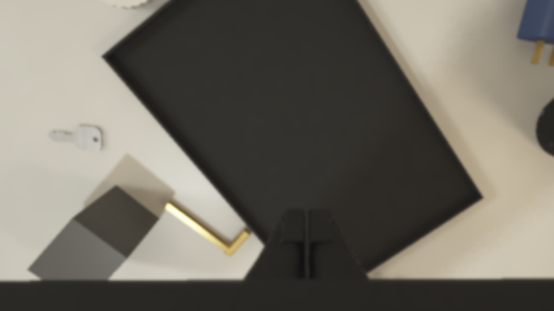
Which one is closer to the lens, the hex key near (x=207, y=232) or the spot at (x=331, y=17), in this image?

the spot at (x=331, y=17)

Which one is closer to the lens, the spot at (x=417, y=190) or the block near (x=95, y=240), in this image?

the block near (x=95, y=240)

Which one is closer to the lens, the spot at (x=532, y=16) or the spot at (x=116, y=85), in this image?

the spot at (x=532, y=16)

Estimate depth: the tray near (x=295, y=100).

approximately 31 centimetres

